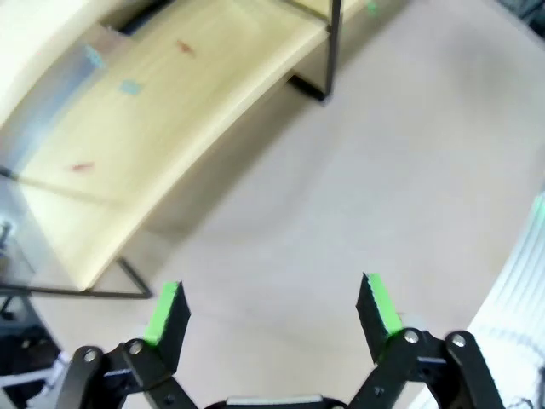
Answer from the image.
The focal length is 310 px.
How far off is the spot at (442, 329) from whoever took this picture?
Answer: 374 mm.
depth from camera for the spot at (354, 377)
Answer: 370 mm.
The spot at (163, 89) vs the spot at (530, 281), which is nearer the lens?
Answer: The spot at (163, 89).
